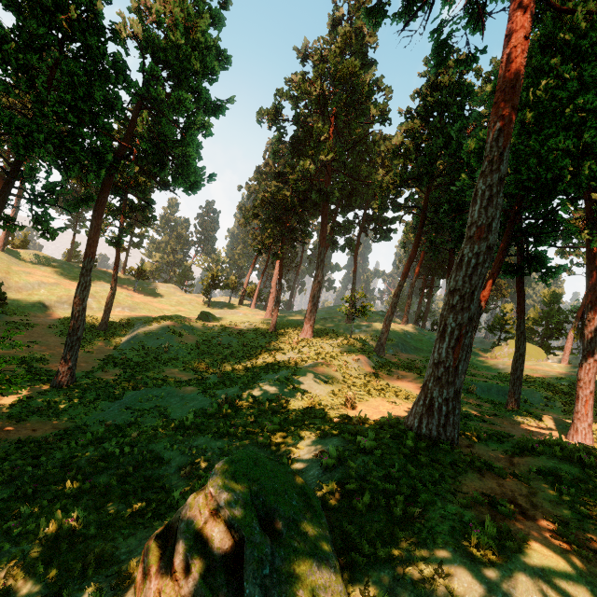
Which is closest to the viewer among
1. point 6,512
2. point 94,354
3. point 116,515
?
point 116,515

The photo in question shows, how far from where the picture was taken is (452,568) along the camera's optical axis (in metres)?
5.20

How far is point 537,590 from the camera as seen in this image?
4.78m

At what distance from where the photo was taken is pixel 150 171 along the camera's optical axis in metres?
31.4

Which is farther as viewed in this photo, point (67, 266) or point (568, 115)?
point (67, 266)

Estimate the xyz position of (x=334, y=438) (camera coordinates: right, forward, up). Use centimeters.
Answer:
(119, 992, -467)

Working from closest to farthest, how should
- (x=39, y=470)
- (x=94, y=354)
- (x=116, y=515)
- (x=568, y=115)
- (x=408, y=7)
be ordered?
(x=116, y=515) → (x=39, y=470) → (x=568, y=115) → (x=408, y=7) → (x=94, y=354)

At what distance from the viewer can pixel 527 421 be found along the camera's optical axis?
1614 cm

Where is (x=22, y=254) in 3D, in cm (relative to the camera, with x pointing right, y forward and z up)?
(-4228, 4578, 680)

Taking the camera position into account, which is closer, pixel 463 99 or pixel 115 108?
pixel 115 108

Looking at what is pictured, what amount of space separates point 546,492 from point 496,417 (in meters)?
10.1

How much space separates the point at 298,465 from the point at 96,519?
5.16 metres

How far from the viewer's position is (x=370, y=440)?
857 centimetres

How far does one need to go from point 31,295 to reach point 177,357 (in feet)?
73.8

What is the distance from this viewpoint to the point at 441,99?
89.1 ft

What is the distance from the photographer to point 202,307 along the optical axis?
51.5 m

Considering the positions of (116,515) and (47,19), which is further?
(47,19)

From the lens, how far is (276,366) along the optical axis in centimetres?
2134

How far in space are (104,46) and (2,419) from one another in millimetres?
19891

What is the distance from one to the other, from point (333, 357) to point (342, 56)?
34889mm

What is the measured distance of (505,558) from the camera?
207 inches

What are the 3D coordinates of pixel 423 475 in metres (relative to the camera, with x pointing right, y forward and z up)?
(3.13, 7.49, -4.44)

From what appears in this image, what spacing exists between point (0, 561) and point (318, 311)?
197 feet
